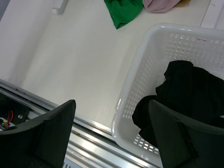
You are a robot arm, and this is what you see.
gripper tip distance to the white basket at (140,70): 0.163 meters
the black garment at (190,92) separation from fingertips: 0.159 meters
